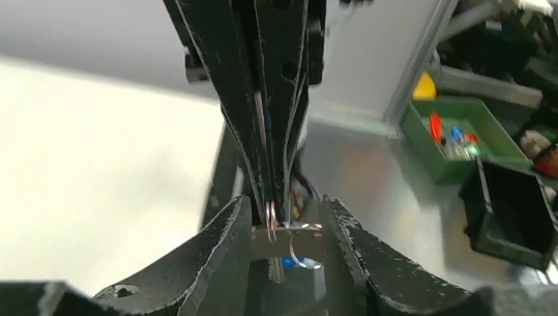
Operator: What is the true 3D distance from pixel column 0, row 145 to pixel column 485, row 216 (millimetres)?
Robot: 736 millimetres
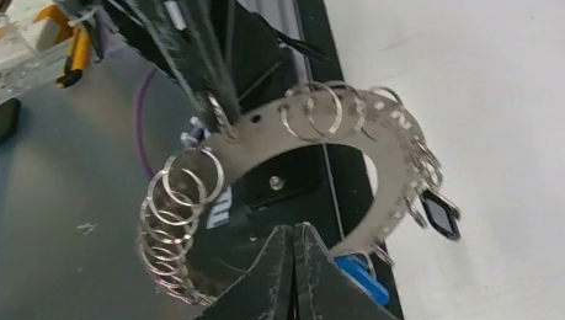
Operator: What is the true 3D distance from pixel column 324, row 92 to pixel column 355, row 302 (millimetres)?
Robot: 130 millimetres
